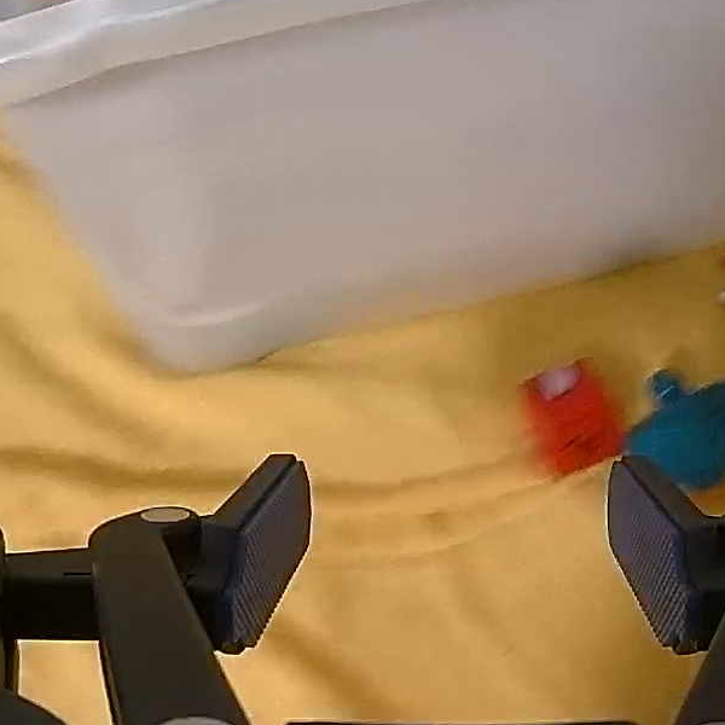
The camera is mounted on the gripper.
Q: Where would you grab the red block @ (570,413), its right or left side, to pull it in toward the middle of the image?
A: left
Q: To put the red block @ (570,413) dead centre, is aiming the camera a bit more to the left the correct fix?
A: no
